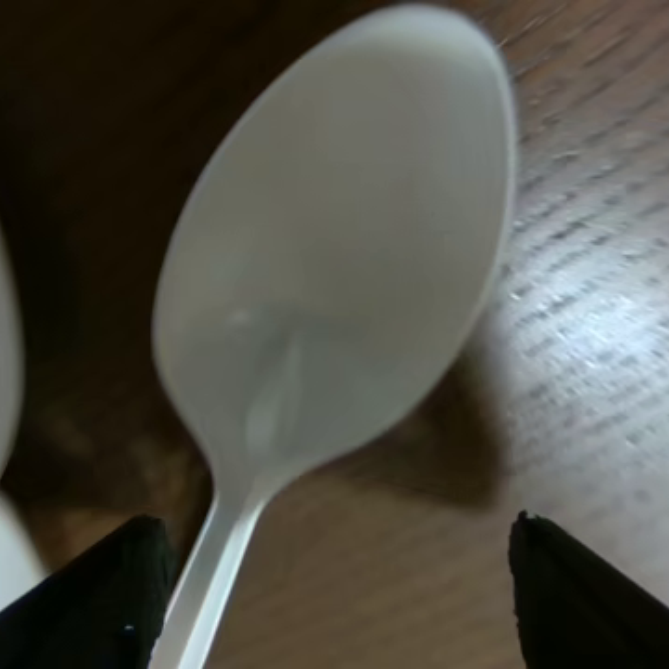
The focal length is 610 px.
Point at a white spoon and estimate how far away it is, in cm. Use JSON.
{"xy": [339, 235], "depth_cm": 6.4}
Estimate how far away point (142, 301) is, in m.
0.083
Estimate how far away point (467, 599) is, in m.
0.114
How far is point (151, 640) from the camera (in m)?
0.089
